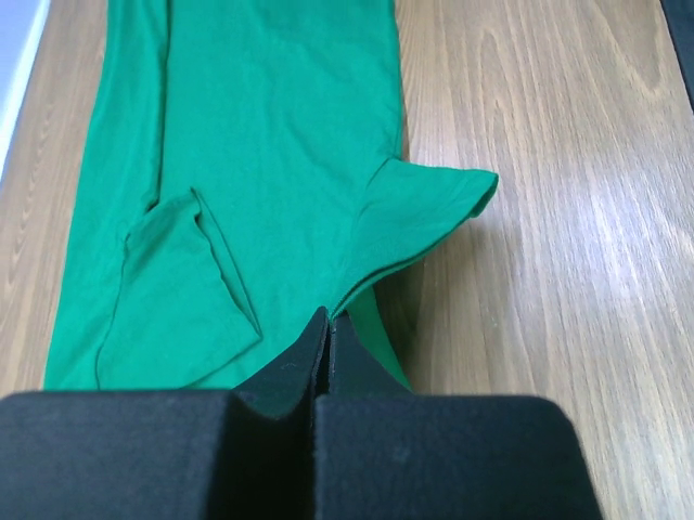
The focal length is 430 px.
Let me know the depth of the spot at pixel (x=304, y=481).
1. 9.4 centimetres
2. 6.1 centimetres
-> 2. 6.1 centimetres
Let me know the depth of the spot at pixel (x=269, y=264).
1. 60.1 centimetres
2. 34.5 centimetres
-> 2. 34.5 centimetres
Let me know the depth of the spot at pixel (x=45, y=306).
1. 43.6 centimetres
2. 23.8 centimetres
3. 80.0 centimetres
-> 1. 43.6 centimetres
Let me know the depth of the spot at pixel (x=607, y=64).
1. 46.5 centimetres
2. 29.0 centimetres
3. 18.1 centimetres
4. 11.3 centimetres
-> 2. 29.0 centimetres
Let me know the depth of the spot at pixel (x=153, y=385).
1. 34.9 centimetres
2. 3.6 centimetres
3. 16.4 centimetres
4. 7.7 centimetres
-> 1. 34.9 centimetres
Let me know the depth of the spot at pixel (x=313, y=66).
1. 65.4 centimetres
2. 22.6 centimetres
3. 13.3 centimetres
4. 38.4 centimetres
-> 4. 38.4 centimetres
